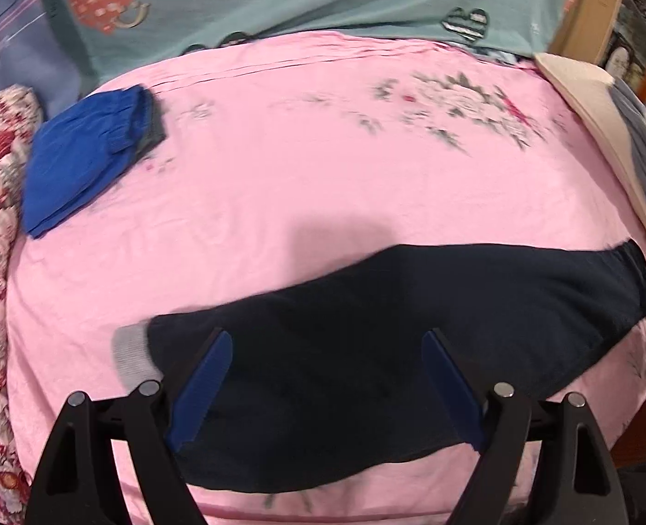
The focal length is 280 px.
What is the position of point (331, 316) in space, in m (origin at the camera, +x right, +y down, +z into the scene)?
(0.006, 0.041, 0.212)

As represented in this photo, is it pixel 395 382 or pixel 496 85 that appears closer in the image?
pixel 395 382

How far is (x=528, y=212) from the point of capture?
0.288 m

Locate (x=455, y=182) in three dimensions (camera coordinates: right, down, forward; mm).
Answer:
(155, -93, 297)

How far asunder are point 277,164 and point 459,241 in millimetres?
210

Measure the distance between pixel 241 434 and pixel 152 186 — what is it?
280mm

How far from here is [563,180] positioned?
1.081ft

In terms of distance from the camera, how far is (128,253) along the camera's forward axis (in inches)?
9.79

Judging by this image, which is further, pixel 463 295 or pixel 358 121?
pixel 358 121

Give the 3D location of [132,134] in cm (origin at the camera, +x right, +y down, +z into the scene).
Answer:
(-23.1, -15.3, 26.0)

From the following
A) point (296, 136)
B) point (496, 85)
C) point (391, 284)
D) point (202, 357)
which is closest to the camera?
point (202, 357)

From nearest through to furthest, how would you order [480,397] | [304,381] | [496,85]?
[480,397] → [304,381] → [496,85]

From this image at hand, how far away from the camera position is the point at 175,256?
0.815 ft

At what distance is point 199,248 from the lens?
0.830 ft

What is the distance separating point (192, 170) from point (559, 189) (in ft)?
1.710

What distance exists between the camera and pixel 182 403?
0.221 feet

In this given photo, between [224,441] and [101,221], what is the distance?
28.1cm

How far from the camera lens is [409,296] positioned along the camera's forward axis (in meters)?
0.224

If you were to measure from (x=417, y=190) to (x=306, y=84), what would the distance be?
0.231 metres

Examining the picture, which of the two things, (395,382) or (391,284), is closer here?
(395,382)

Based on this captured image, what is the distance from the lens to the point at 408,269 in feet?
0.763

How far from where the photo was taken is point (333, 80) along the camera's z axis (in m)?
0.362

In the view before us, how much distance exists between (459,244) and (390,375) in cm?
15.1
